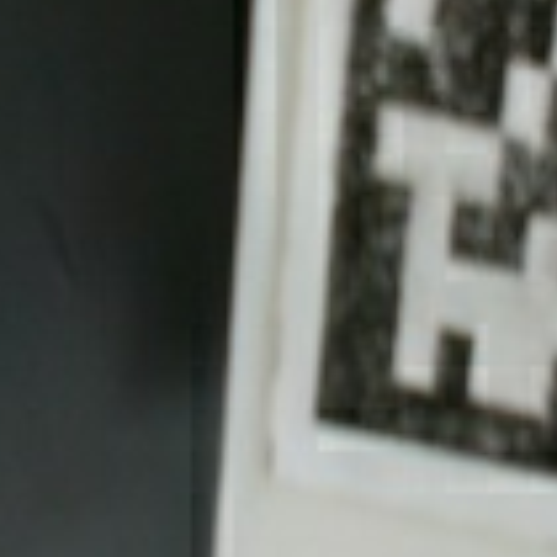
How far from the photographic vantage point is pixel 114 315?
9.4cm

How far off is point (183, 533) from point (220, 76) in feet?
0.104

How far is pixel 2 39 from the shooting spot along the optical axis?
8.9 cm

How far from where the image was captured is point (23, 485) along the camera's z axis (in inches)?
3.90

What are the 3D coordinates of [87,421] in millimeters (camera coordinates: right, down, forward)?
(-22, 9, 97)

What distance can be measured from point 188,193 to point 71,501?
26 mm

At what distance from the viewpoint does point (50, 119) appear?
9.1 centimetres

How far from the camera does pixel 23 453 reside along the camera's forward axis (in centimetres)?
9.8

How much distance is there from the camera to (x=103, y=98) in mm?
90

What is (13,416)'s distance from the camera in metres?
0.097

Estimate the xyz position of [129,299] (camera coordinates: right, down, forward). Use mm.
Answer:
(-16, 1, 94)

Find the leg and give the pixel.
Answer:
(469, 177)

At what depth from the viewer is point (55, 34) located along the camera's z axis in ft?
0.292
